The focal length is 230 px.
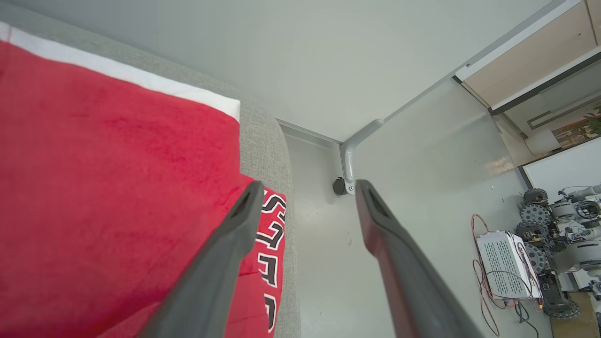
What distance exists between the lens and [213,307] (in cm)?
6.0

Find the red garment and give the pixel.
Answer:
(117, 165)

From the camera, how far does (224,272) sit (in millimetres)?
68

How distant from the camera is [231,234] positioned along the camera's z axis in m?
0.078

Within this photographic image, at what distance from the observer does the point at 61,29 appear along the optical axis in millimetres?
200
